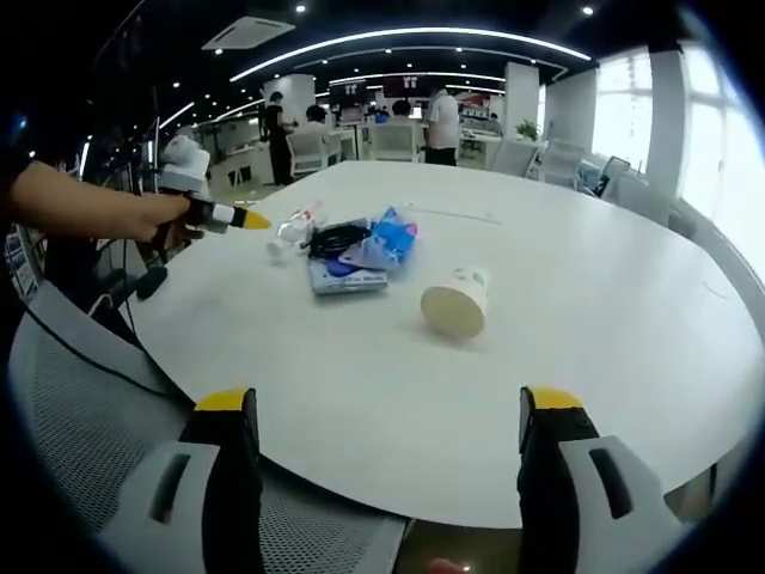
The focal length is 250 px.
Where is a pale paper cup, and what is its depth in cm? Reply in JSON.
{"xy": [452, 305], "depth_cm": 26.4}
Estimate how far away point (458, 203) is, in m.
0.631
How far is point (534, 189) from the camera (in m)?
0.800
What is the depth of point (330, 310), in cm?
32.7
